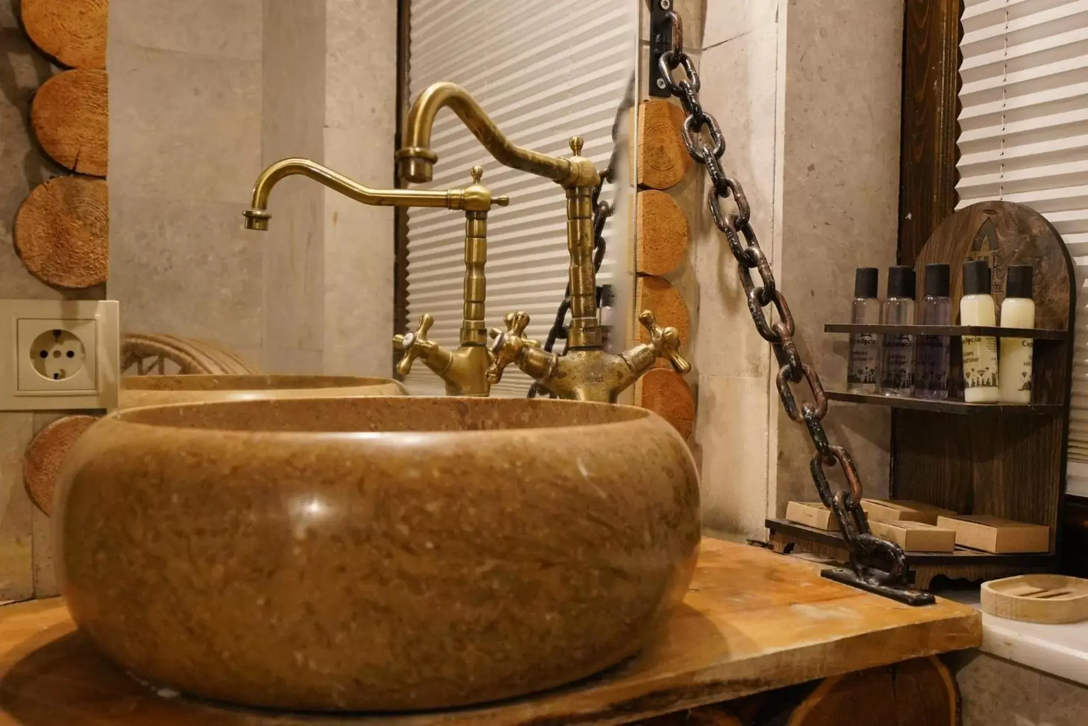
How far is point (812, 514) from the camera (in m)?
1.07
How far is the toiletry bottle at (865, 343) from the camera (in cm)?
109.6
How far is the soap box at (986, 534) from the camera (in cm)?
97.9
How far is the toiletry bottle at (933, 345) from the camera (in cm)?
102.6
